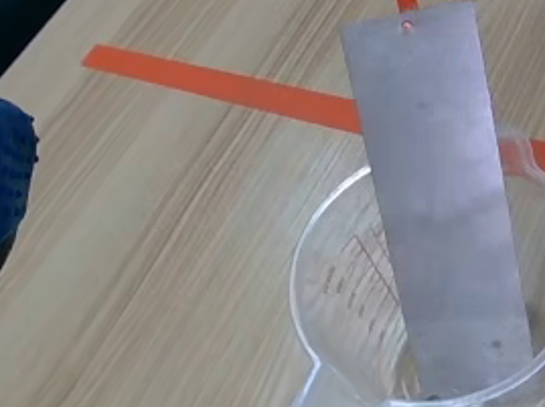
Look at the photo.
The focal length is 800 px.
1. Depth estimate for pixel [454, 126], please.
around 10.3 inches
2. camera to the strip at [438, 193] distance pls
around 10.7 inches
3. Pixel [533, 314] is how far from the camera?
around 12.2 inches
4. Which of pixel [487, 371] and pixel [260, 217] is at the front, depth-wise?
pixel [487, 371]
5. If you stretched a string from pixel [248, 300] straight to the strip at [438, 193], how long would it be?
around 5.1 inches
